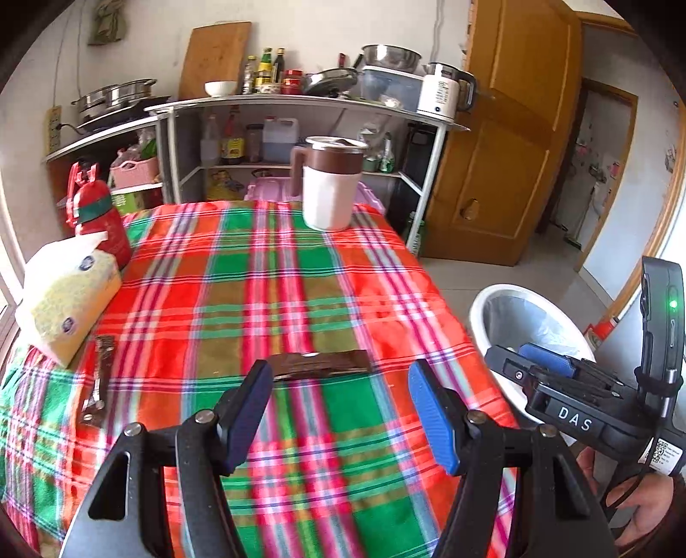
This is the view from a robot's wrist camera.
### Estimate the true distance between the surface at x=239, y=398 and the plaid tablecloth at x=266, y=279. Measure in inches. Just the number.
8.7

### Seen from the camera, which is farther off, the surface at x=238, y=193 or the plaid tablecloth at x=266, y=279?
surface at x=238, y=193

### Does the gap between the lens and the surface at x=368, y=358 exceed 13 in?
no

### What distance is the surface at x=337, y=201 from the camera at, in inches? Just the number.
14.1

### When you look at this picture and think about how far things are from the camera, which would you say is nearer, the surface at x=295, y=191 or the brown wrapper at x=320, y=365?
brown wrapper at x=320, y=365

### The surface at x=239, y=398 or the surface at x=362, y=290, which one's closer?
surface at x=239, y=398

